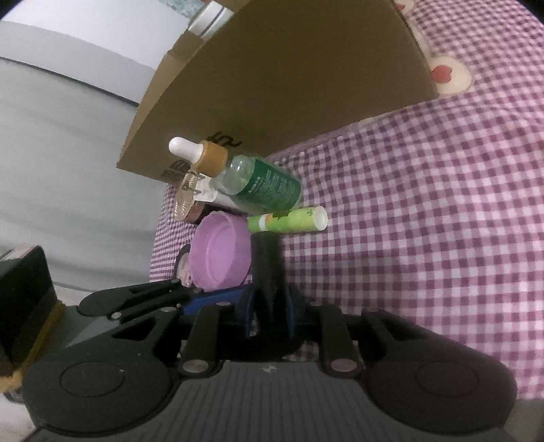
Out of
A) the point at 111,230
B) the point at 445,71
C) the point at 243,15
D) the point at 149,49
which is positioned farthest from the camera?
the point at 111,230

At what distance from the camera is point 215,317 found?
0.261ft

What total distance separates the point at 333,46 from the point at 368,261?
0.366 ft

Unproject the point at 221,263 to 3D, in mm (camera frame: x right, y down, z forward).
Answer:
(-45, 29, 221)

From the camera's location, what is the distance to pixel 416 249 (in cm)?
11.0

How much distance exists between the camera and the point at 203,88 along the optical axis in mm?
129

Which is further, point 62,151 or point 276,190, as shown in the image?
point 62,151

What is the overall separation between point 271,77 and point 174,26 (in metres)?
1.31

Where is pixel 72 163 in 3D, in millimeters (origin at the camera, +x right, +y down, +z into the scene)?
(-924, -313, 874)

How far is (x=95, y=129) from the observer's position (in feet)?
3.05

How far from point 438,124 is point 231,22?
118 millimetres

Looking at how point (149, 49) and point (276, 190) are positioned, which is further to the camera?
point (149, 49)

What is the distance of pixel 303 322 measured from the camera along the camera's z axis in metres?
0.09

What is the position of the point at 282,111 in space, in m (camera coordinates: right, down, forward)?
(0.007, -0.077, 0.150)

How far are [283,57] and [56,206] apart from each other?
47.76 inches

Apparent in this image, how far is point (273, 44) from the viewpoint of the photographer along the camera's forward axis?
0.10m

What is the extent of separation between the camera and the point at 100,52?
2.189 feet

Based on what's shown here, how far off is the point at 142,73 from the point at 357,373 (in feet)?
4.00

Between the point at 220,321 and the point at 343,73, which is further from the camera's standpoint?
the point at 343,73

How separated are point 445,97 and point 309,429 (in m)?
0.16

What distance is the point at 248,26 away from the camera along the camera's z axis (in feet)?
0.28

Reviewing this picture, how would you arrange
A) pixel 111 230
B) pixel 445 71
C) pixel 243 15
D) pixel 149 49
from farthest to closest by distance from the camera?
1. pixel 111 230
2. pixel 149 49
3. pixel 445 71
4. pixel 243 15

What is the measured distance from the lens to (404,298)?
109 mm
